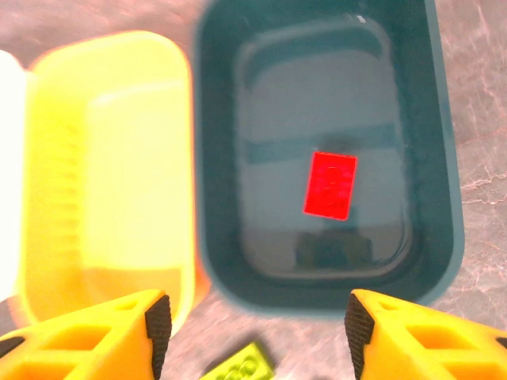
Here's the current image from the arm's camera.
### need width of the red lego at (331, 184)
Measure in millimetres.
34 millimetres

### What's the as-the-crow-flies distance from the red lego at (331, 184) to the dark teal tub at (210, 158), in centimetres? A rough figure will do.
9 centimetres

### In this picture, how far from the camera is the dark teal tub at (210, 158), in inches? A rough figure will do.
9 inches

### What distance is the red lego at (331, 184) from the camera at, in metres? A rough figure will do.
0.23 metres

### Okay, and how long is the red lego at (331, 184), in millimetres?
48 millimetres

